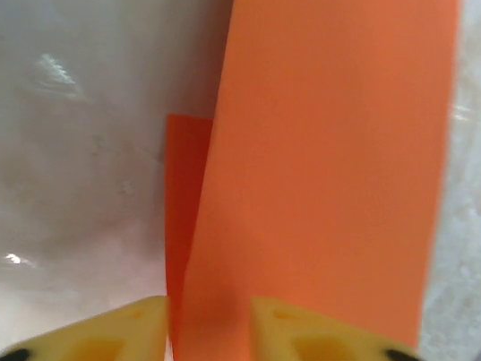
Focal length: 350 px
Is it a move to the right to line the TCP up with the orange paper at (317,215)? yes
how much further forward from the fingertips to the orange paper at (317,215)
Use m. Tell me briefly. 0.040 m from the fingertips.
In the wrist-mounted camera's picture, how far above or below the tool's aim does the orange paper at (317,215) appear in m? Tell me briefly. Roughly 0.005 m up.
